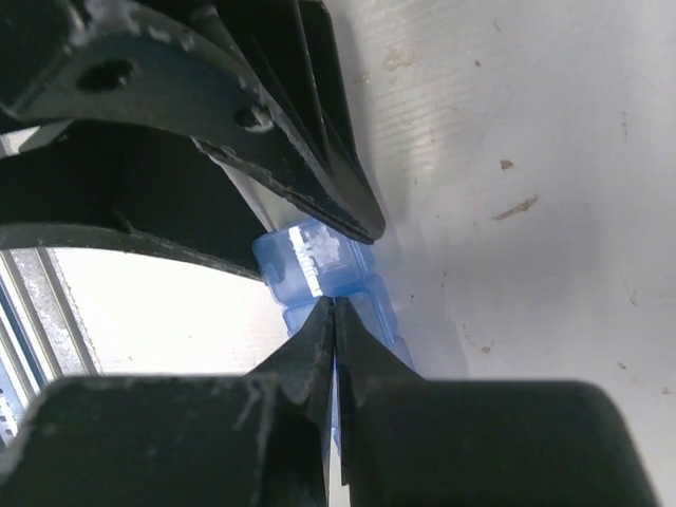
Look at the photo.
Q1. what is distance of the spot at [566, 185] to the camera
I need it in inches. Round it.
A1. 5in.

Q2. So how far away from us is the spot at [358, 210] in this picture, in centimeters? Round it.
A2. 13cm.

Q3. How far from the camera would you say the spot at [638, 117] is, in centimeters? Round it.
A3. 13cm.

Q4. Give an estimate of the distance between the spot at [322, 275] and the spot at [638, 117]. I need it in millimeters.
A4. 115mm.

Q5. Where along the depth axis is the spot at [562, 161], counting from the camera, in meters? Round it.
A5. 0.14m.

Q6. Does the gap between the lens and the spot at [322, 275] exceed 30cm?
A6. No.

